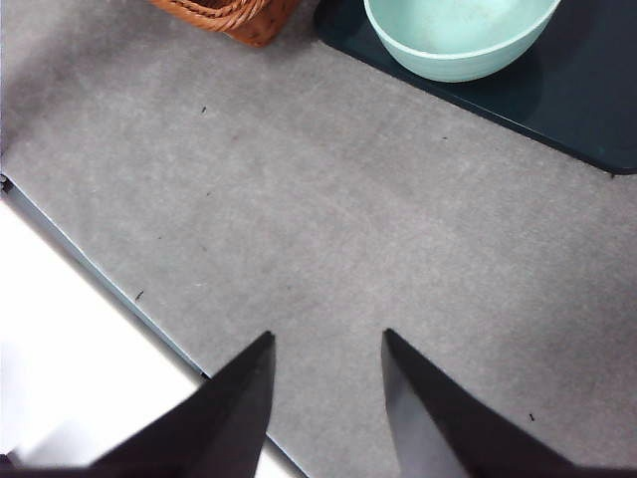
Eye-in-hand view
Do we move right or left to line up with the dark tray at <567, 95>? Right, that's it.
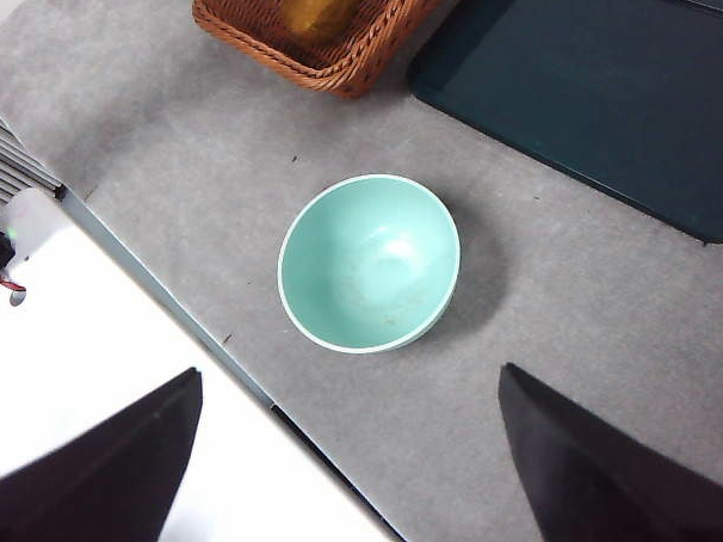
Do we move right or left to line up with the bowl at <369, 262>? Right, that's it.
